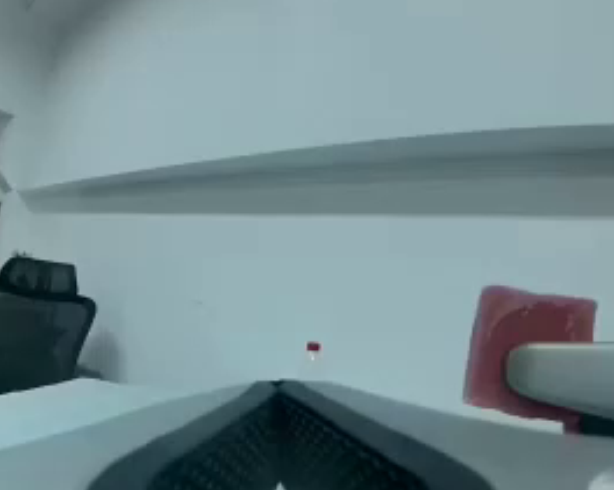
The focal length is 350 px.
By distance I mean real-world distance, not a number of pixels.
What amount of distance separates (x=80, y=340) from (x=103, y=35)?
216.5 cm

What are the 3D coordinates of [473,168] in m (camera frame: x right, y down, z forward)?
(0.444, -0.198, 0.888)

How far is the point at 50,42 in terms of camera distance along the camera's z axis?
2.675 meters

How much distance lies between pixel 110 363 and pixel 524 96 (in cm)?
193.4

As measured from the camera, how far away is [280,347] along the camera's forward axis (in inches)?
43.37

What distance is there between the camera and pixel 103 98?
1.758 meters

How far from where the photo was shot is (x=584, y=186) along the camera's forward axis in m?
0.742

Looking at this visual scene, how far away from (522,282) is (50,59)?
414.7 cm

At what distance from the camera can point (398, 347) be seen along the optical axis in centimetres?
92.3

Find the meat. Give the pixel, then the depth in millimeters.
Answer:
(533, 328), 164 millimeters

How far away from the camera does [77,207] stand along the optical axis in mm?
2013

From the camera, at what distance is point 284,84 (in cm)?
103.7

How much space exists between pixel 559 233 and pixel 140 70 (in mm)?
1895

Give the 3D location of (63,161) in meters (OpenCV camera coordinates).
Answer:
(-1.566, -0.532, 1.909)

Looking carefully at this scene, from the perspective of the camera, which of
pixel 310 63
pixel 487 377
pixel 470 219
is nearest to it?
pixel 487 377

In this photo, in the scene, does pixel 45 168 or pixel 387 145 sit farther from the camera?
pixel 45 168

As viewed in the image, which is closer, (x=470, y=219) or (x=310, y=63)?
(x=470, y=219)

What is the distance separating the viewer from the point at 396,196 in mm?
985
